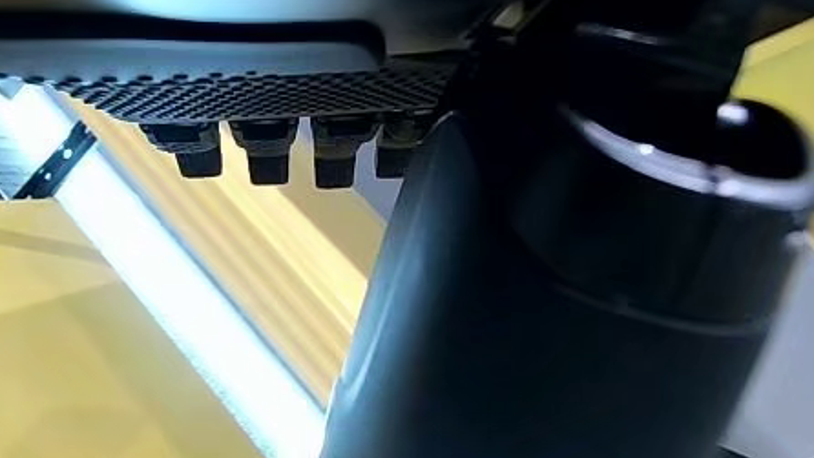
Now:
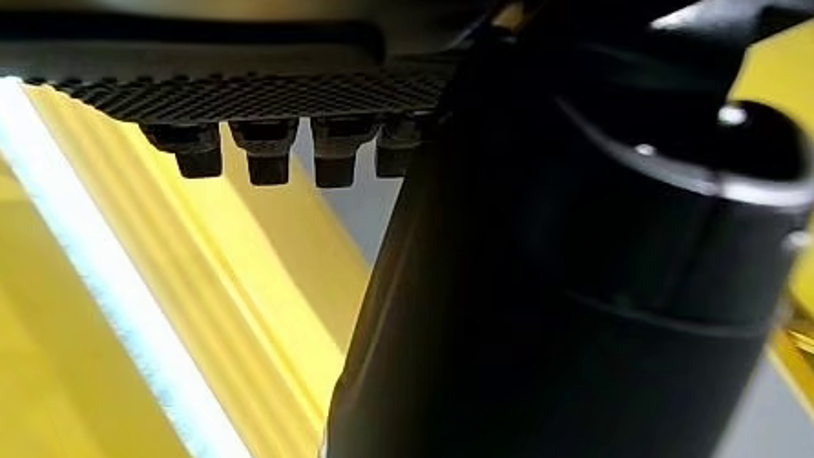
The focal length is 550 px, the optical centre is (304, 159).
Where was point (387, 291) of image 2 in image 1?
on the gripper
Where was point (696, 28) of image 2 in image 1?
moved
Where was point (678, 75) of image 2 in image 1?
on the gripper
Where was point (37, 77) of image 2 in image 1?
on the gripper
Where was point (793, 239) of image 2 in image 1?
on the gripper
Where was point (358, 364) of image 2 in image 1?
on the gripper
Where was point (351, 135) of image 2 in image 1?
on the gripper
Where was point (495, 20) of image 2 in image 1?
on the gripper
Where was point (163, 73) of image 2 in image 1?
on the gripper
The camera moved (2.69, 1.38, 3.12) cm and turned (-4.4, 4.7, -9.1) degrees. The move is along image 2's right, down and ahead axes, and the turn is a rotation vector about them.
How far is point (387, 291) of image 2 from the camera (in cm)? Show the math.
Same point in image 1: it moves with the camera, so can't triangulate
Estimated depth ≈ 8.2 cm
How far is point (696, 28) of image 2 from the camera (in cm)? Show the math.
Same point in image 1: it moved, so can't triangulate
Estimated depth ≈ 5.8 cm
